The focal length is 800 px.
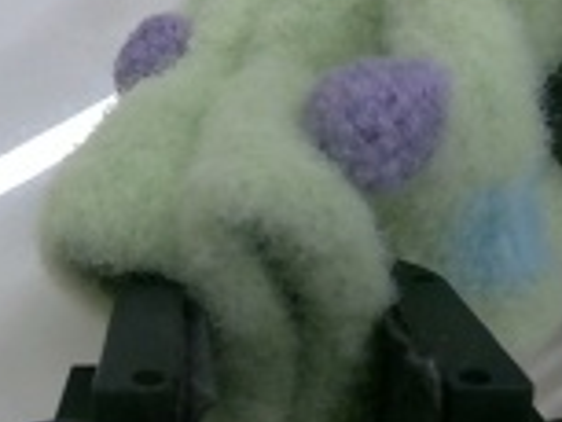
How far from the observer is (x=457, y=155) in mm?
93

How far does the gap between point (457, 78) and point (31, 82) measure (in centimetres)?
9.1

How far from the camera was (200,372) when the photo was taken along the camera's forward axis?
7.9cm

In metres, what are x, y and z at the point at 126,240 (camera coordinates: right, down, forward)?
(-0.017, 0.003, 0.085)

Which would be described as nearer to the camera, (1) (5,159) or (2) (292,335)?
(2) (292,335)

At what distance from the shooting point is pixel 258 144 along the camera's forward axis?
0.08 meters

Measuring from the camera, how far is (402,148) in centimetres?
8.7

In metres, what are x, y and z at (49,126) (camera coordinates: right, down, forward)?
(-0.044, -0.016, 0.150)

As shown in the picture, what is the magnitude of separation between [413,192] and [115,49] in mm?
88

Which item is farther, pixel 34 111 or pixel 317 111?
pixel 34 111

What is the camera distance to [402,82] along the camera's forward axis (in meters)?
0.09

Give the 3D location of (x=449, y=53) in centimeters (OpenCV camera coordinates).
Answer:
(1.8, -1.7, 9.1)

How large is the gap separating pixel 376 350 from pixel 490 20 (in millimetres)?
39

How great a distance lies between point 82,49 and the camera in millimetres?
156

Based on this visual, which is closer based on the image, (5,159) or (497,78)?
(497,78)

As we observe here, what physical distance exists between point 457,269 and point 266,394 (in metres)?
0.03

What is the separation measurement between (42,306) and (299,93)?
7.5 cm

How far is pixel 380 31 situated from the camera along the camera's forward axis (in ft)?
0.32

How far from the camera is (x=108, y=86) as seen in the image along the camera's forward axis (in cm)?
15.7

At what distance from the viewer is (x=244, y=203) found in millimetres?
81
